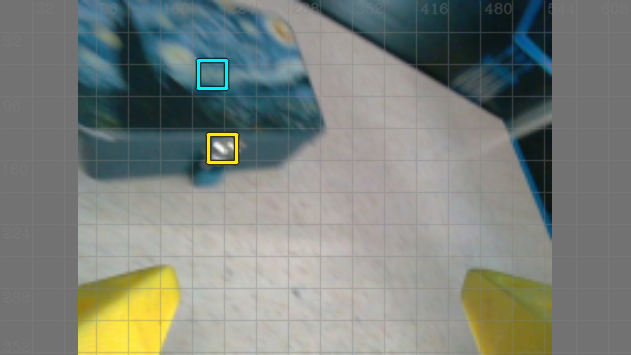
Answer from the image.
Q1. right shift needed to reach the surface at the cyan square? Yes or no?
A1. no

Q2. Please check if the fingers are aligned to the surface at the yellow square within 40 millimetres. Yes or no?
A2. no

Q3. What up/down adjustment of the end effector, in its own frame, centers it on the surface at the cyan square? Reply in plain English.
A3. Aligning the fingers with the surface at the cyan square, as seen in the wrist camera, takes a vertical move of 45 millimetres up.

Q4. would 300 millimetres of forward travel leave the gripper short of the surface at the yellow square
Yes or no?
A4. no

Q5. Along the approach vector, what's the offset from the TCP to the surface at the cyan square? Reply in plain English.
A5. Only counting the approach direction, the surface at the cyan square is forward of the fingertip plane by 149 millimetres.

